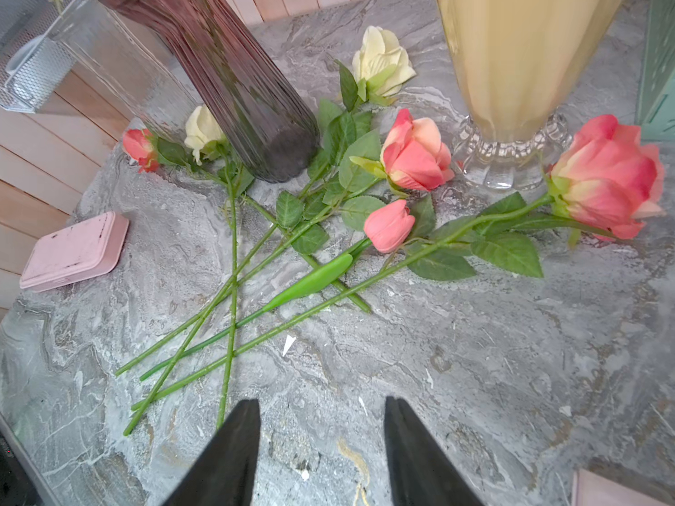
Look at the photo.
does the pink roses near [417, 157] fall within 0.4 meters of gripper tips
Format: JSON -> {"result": true}
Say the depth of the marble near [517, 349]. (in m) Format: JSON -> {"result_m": 0.215}
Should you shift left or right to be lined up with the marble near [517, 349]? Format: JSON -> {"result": "right"}
